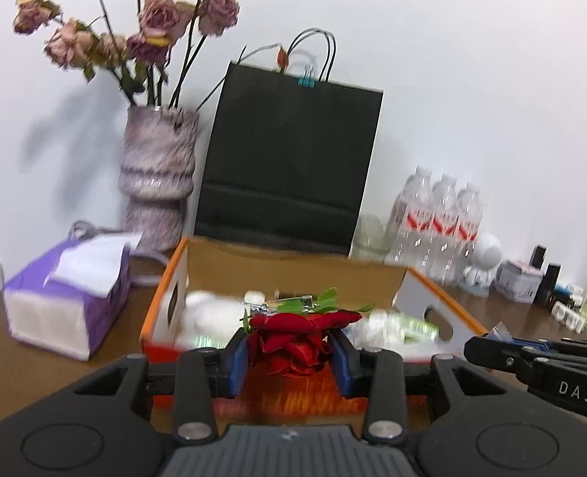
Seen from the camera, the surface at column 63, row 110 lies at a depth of 530 mm.
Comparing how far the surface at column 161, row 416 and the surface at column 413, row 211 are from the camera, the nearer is the surface at column 161, row 416.
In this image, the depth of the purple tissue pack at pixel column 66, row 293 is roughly 228 mm.
